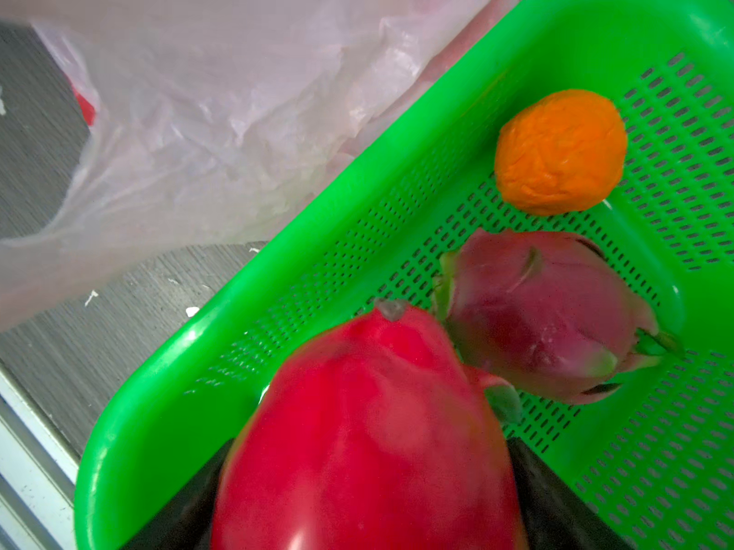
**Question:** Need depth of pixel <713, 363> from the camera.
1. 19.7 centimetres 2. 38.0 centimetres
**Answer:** 1

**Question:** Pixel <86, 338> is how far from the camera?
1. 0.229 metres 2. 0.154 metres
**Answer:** 1

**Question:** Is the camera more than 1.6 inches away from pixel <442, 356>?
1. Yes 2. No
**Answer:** 1

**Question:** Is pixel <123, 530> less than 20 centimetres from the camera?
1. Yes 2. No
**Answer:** 1

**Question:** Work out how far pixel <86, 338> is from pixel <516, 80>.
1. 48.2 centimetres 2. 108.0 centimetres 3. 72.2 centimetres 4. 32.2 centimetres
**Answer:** 4

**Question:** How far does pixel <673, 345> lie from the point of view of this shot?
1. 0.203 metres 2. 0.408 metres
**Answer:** 1

